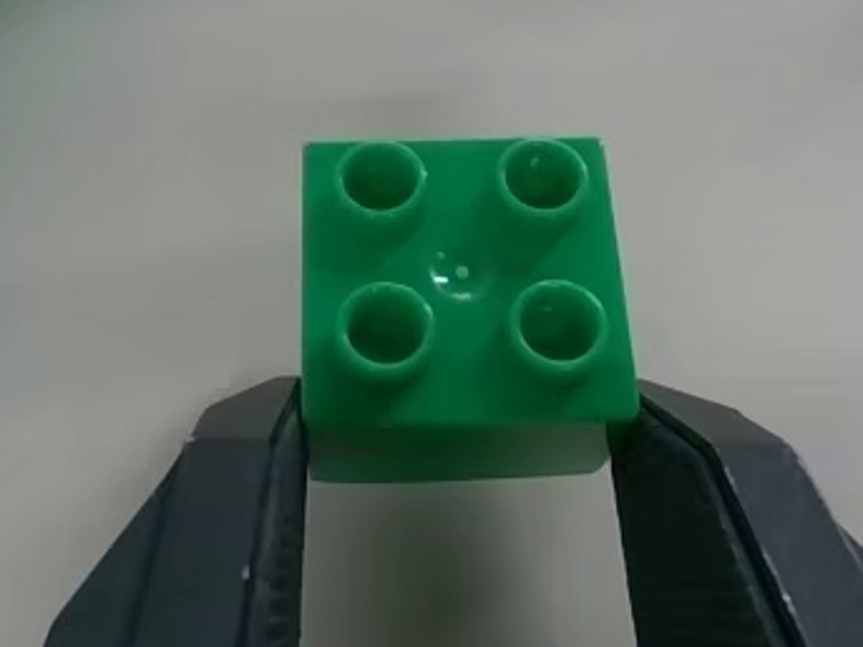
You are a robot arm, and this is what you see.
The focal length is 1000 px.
The green brick at (466, 328) has a width of 3.0 centimeters.
The green brick at (466, 328) is at a depth of 9.4 centimeters.
